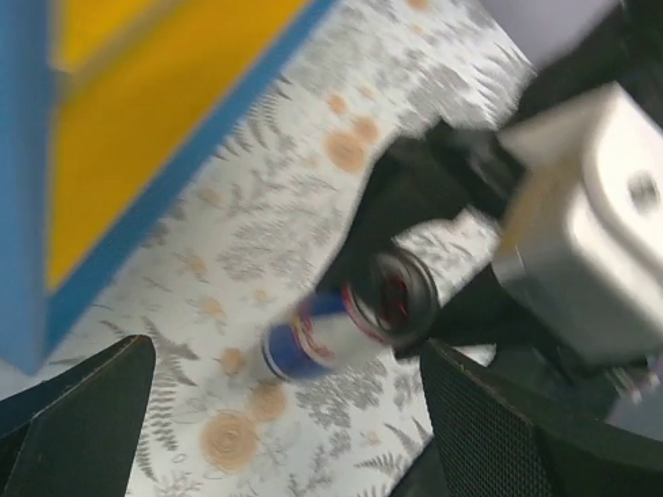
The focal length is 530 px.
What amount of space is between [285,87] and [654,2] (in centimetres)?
38.1

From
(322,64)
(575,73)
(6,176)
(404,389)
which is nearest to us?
(6,176)

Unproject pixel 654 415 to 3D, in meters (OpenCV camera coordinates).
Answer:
(0.342, 0.178, 0.579)

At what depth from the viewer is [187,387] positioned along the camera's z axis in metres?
0.358

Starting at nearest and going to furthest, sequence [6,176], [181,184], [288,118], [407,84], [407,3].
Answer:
[6,176] < [181,184] < [288,118] < [407,84] < [407,3]

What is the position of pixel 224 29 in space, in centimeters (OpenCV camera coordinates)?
(-6.2, -12.7, 31.0)

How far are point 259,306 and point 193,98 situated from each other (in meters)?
0.180

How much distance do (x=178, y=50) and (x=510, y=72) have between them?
53.9 cm

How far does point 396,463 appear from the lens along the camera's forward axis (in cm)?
41.2

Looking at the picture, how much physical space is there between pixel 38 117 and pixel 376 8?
1.939 ft

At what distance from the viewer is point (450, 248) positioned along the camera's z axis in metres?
0.534

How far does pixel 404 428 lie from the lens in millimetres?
428

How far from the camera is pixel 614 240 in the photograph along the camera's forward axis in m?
0.115

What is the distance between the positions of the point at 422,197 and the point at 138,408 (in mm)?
116

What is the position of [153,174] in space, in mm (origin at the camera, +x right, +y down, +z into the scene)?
(-88, -37, 260)

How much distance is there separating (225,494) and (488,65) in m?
0.593

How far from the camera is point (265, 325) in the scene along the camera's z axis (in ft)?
1.331

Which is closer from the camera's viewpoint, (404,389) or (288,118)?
(404,389)

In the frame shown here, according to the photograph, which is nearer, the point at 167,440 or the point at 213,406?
the point at 167,440

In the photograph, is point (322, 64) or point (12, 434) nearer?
point (12, 434)

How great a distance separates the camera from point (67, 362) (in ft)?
1.075

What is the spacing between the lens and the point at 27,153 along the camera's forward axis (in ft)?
0.379

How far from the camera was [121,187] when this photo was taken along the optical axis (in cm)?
24.1
